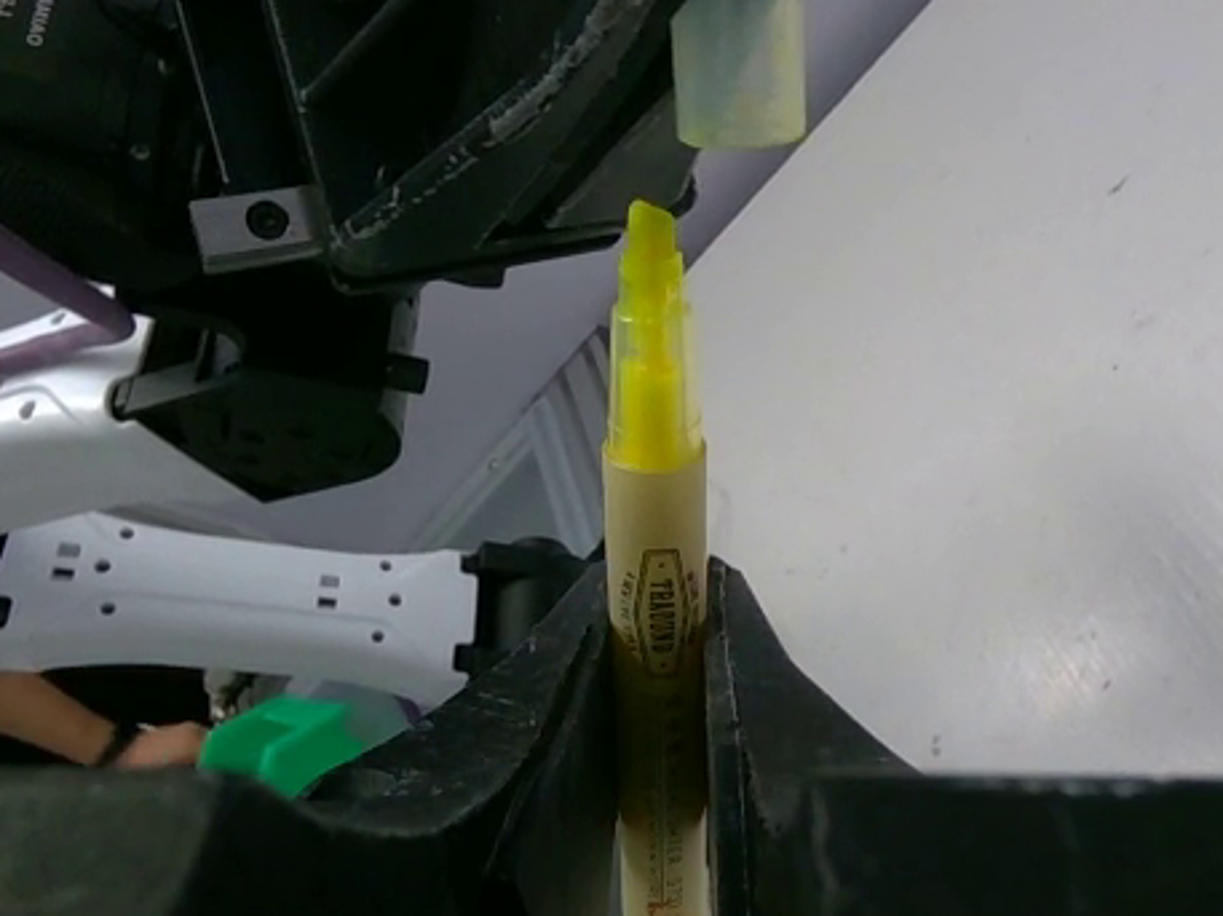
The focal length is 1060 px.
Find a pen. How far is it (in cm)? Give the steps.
Position in the image: (656, 443)
Endpoints: (608, 590), (702, 590)
Size in the image = 702 - 608 = 94 px
Real size ~ 1.0 cm
Distance from the camera = focal length * real size / size in the image = 1060 * 1.0 / 94 = 11.3 cm
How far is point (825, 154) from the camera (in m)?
0.681
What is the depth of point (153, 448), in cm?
29.8
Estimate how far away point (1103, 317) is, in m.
0.494
